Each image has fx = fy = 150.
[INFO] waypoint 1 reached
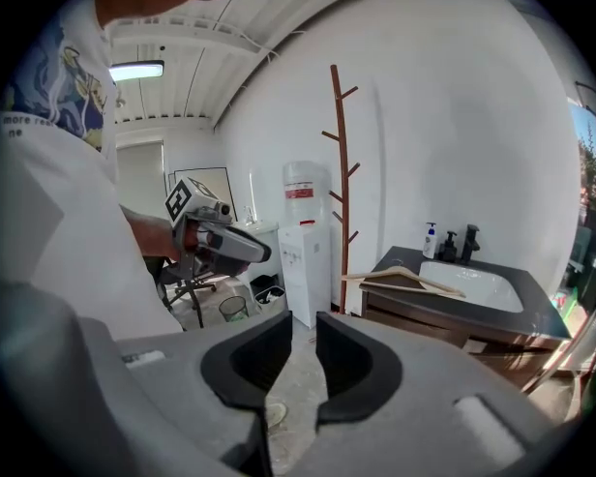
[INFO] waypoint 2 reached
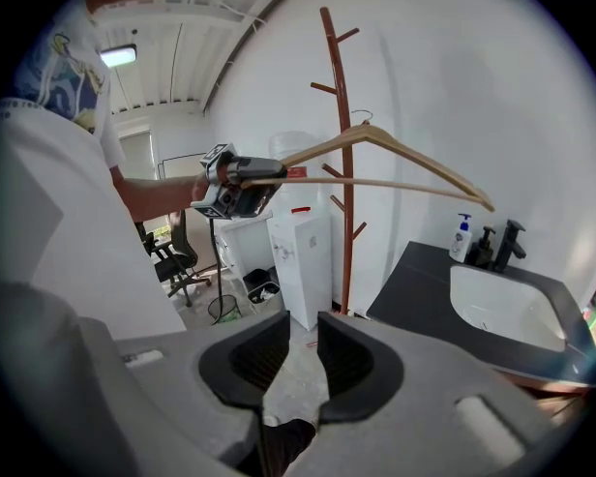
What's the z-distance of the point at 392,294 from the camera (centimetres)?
About 32.4 cm.
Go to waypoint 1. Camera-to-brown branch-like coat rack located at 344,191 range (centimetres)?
Somewhere near 62.3 cm.
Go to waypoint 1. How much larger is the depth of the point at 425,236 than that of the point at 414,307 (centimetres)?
My estimate is 29.1 cm.
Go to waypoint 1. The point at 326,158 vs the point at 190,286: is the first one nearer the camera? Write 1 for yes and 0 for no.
1
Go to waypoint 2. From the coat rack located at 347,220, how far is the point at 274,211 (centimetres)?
I get 97.5 cm.
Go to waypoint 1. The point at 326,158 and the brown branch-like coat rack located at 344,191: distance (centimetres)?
Close to 49.2 cm.
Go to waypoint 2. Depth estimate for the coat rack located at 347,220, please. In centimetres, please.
About 47.2 cm.
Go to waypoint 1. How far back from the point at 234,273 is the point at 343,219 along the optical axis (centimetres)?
Roughly 42.0 cm.
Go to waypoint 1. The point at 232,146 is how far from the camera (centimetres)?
207.5 cm or so.
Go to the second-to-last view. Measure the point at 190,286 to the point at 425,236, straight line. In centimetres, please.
I'd say 223.8 cm.
